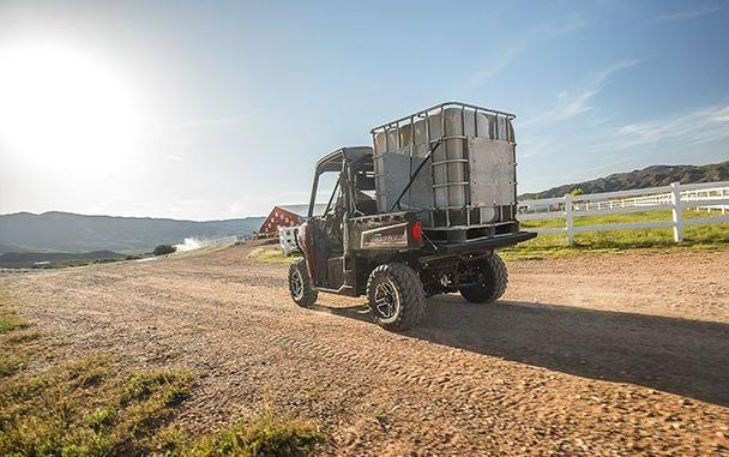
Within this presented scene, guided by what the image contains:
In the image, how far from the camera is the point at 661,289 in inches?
263

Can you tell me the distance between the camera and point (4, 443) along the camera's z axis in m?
3.26

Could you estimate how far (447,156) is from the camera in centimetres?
570

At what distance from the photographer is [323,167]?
304 inches

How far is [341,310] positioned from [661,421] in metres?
5.46

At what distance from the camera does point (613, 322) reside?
520cm

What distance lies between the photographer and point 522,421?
2928 mm

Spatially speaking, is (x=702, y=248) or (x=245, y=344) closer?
(x=245, y=344)

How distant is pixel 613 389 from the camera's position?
10.9 feet

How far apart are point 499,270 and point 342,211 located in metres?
3.05

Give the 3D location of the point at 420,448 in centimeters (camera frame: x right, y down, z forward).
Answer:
(40, 157, 270)

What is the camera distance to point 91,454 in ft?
9.78

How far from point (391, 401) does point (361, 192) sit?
4243mm

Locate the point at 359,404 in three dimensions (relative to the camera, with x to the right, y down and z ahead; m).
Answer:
(-0.05, 1.59, 3.41)

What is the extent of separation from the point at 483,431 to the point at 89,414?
144 inches

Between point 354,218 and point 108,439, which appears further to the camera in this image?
point 354,218

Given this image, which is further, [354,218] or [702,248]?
[702,248]

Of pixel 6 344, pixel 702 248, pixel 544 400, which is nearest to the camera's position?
pixel 544 400

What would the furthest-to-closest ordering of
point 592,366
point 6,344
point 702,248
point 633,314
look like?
1. point 702,248
2. point 6,344
3. point 633,314
4. point 592,366

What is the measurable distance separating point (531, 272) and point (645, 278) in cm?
241

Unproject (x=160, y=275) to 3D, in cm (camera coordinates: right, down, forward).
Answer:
(-913, 209, 1691)

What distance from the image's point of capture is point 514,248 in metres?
13.9

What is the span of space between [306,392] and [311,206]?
4.73 m
